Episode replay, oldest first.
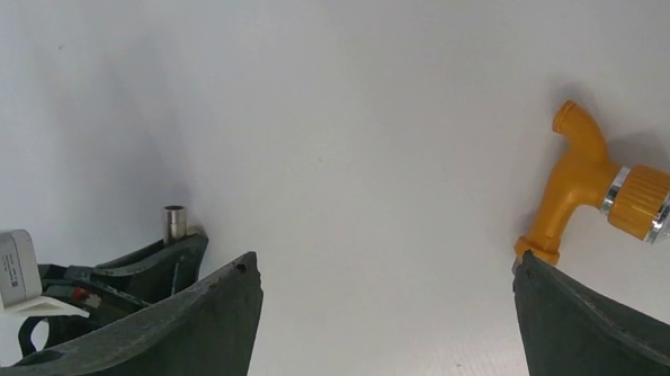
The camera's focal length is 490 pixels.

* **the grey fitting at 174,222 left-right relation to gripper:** Left.
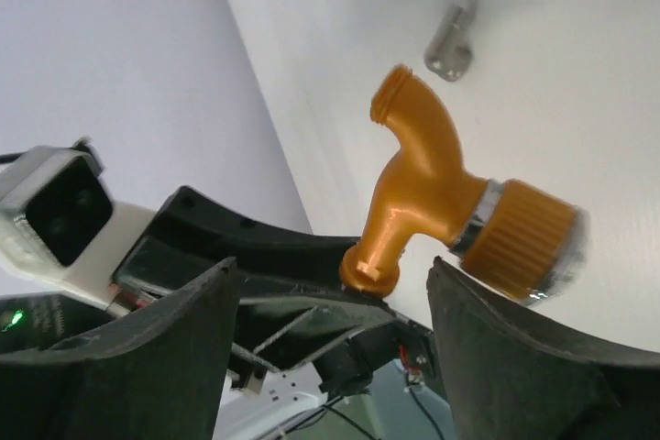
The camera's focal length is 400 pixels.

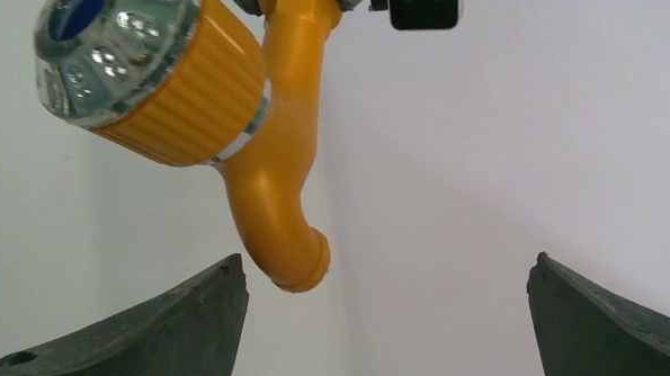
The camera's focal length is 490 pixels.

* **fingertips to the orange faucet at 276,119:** 2 in.
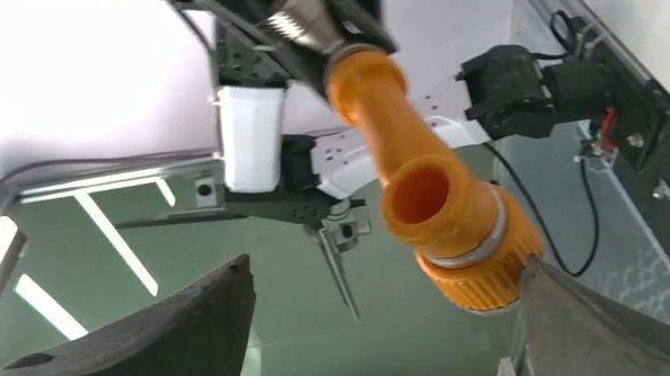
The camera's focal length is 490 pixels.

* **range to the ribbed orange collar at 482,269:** 5 in.
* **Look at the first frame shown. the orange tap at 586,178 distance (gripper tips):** 7 in.
